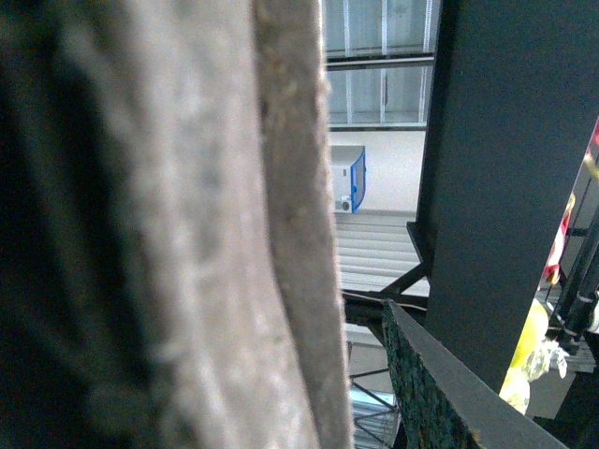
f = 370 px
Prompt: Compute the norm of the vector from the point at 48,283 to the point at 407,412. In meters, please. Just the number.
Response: 0.078

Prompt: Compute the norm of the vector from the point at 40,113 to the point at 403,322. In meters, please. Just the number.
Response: 0.084

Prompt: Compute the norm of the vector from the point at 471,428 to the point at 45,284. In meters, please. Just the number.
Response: 0.074

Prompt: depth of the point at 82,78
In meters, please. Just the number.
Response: 0.057

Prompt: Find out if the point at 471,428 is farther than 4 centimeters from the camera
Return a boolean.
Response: true

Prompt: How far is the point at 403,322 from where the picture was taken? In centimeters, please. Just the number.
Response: 9.1

